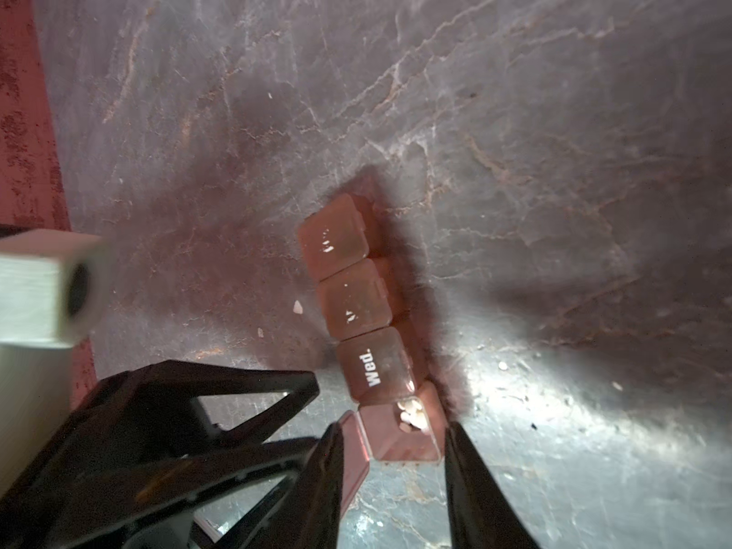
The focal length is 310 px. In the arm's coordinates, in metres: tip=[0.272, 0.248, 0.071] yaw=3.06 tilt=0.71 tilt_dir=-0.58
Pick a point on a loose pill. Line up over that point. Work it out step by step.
Loose pill: at (411, 416)
Where the gripper would land: (461, 370)
Error right in the picture: about -0.013 m
Error up in the picture: about -0.015 m
Picture right, in the arm's axes = (cos(yaw), sin(yaw)) = (cos(3.06), sin(3.06)) = (-0.997, 0.082)
Picture up, in the arm's axes = (-sin(yaw), cos(yaw)) = (-0.082, -0.997)
Move = error right * picture right + error up * picture up = -0.013 * (-0.997, 0.082) + (-0.015) * (-0.082, -0.997) = (0.014, 0.014) m
Goal = tip + move = (0.272, 0.248) + (0.014, 0.014) = (0.286, 0.262) m
Length of the move = sqrt(0.014^2 + 0.014^2) = 0.01980 m
Lined up before moving (within 0.02 m)? 0.01980 < 0.02, so yes
